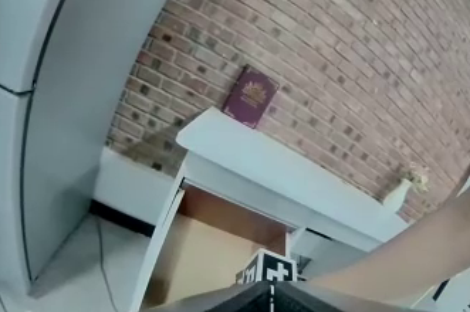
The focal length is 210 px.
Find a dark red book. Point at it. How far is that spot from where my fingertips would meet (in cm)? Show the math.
Where the fingertips would meet: pixel (281, 276), depth ≈ 11.0 cm
Dark red book: pixel (252, 98), depth ≈ 81.9 cm
Forward = object depth - fingertip depth = 81.9 - 11.0 = 70.9 cm
Right of the fingertips ≈ -6.8 cm
Down from the fingertips ≈ -37.1 cm
Total distance = sqrt(forward^2 + right^2 + down^2) = sqrt(70.9^2 + (-6.8)^2 + (-37.1)^2) = 80.3 cm
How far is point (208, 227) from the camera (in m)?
0.54
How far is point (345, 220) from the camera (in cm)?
47.9
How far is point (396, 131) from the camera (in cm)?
104.1
